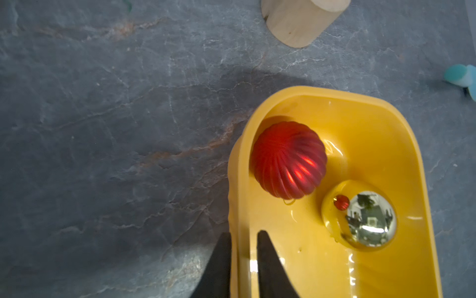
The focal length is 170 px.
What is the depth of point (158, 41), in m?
0.14
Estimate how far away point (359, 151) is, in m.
0.17
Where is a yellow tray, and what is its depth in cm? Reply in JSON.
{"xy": [364, 131], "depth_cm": 15.0}
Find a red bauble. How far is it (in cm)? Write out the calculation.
Position in the image: (288, 154)
Opposite edges: (266, 190), (311, 130)
Size in the image = √((311 - 266)² + (190 - 130)²) = 75 px
Physical size ≈ 5.4 cm
Distance = focal length × physical size / size in the image = 170 × 5.4 / 75 = 12.2 cm
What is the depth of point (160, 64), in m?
0.14
